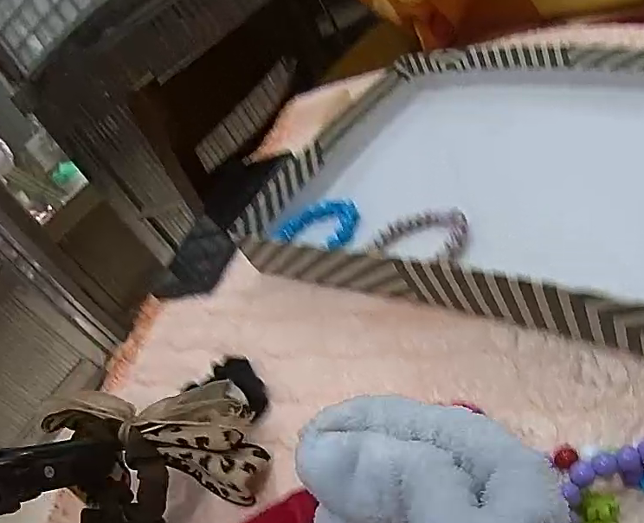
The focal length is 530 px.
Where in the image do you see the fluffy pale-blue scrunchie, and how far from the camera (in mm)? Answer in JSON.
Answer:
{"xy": [441, 488], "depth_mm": 102}

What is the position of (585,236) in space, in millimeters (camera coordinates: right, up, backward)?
(129, 17, -245)

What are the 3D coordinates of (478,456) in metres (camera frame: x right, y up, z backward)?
(0.033, -0.042, -0.105)

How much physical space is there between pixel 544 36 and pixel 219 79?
373 millimetres

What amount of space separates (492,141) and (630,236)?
0.136 metres

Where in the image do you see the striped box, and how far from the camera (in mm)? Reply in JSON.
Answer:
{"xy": [554, 307], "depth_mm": 198}

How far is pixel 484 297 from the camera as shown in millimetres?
225

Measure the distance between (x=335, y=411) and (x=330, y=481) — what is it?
20mm

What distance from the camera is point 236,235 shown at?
35.3 cm

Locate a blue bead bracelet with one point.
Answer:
(320, 225)

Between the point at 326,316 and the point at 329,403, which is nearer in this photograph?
the point at 329,403

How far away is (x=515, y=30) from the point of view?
1.390 feet

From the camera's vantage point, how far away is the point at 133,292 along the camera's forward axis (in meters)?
2.226

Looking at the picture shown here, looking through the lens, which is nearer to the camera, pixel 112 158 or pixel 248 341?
pixel 248 341

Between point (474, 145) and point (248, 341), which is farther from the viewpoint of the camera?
point (474, 145)

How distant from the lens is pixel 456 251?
0.920 ft

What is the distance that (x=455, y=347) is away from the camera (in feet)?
0.778

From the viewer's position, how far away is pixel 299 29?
31.65 inches

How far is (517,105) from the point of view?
0.366 meters

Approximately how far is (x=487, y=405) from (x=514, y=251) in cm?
9.1

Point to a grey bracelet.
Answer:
[433,229]
